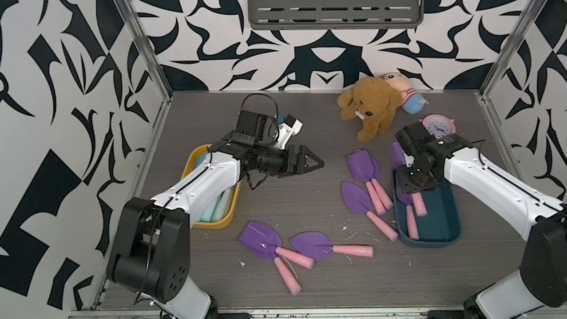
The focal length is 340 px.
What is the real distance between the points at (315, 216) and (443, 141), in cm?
44.4
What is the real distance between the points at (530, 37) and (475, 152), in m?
0.68
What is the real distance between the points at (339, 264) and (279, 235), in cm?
17.2
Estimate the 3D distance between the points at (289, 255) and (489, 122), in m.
0.82
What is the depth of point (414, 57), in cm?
118.3
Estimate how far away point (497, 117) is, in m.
1.22
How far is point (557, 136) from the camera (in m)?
0.92
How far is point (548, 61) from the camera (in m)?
0.96
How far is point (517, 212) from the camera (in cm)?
48.6
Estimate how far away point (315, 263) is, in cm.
83.8
